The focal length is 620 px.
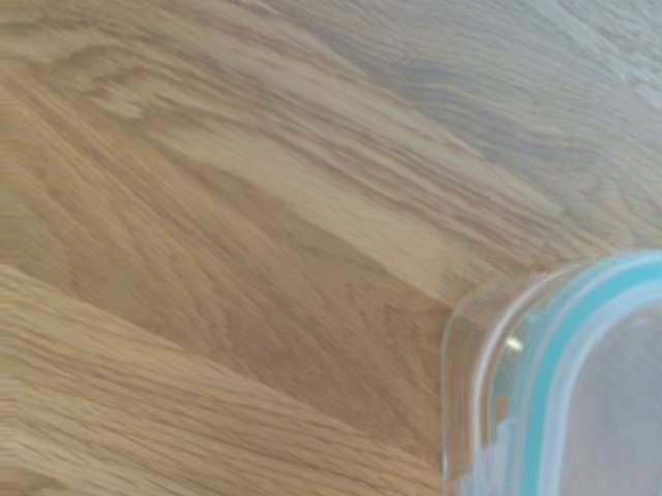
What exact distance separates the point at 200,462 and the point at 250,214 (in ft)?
0.255

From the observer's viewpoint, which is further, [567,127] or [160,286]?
[567,127]

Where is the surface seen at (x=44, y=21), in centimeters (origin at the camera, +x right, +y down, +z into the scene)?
(-7.7, -6.1, 16.4)

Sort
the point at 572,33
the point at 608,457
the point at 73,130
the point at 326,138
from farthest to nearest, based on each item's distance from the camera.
the point at 608,457, the point at 572,33, the point at 326,138, the point at 73,130

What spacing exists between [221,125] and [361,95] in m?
0.044

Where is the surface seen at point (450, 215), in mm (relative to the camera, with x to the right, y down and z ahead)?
(37, -12, 205)

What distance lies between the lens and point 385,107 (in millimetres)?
194

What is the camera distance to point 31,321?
0.172 m

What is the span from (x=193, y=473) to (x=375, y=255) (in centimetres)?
8.8

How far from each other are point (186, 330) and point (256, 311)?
2.1cm

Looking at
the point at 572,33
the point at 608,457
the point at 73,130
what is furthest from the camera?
the point at 608,457

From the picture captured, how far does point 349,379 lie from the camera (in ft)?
0.663

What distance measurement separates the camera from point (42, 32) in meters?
0.164

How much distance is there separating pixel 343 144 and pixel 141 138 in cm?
5.9

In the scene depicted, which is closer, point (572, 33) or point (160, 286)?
point (160, 286)

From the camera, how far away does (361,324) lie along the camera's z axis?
7.91 inches

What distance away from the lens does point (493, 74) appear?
0.667 feet

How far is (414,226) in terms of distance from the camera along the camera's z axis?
0.202m

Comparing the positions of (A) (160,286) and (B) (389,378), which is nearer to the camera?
(A) (160,286)

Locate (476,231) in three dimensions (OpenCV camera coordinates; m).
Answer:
(0.046, -0.007, 0.209)

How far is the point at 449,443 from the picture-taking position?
8.49 inches

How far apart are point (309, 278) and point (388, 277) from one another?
0.026 metres

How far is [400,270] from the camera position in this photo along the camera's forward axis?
203 mm
